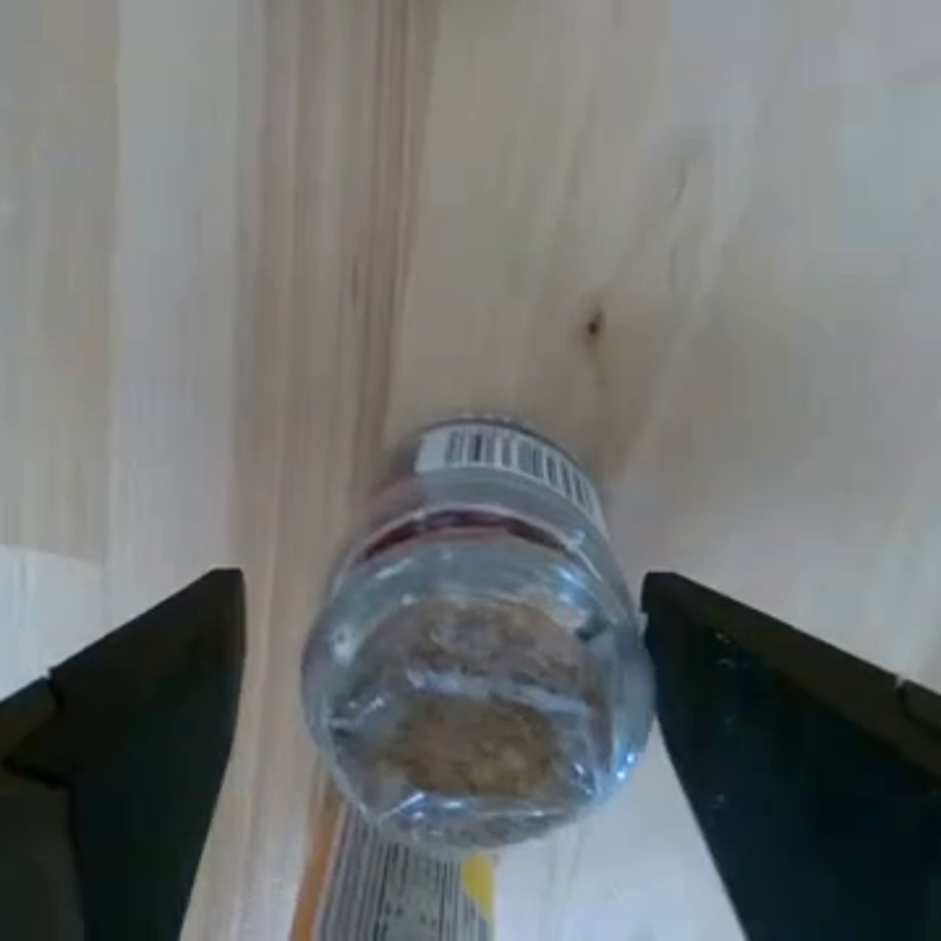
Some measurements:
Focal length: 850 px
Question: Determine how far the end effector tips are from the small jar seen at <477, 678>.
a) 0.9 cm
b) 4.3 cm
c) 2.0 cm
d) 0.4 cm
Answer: c

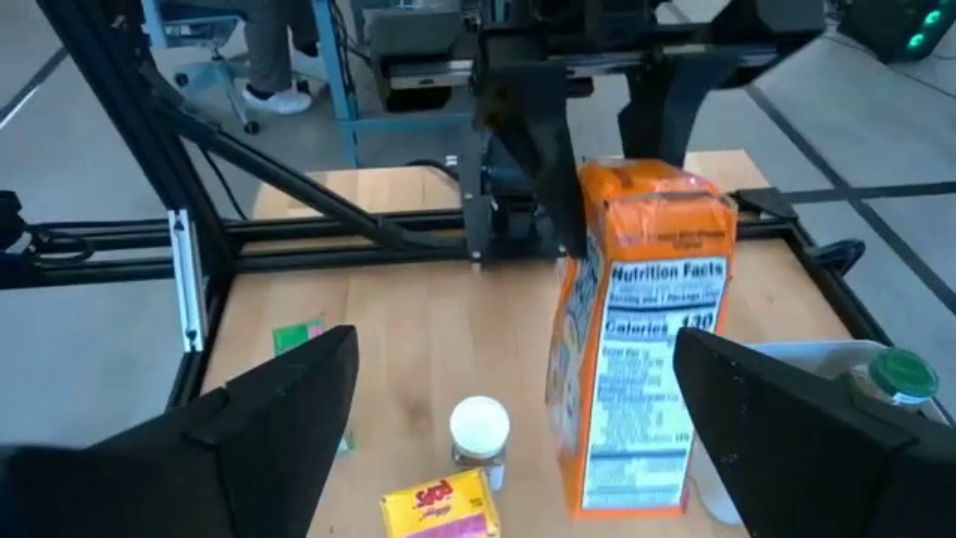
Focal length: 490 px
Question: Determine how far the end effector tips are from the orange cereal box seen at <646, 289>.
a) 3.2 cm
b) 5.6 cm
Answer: b

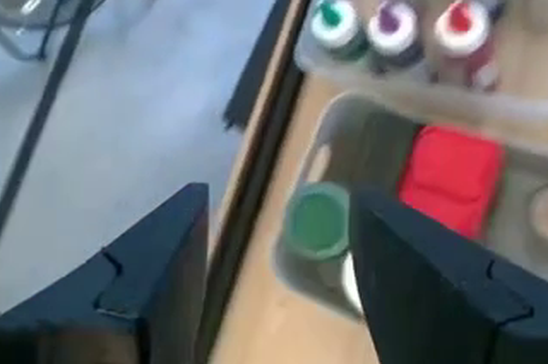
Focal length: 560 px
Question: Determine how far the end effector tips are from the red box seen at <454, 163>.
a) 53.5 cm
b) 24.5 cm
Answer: b

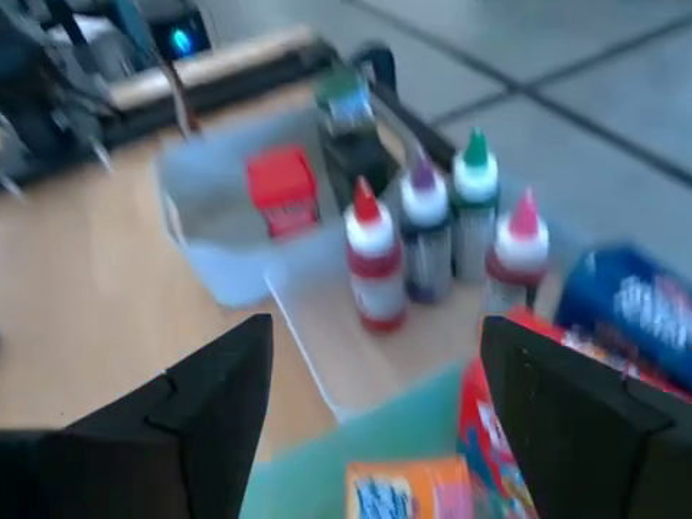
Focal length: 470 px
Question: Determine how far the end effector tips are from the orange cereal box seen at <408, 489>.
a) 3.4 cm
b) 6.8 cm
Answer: b

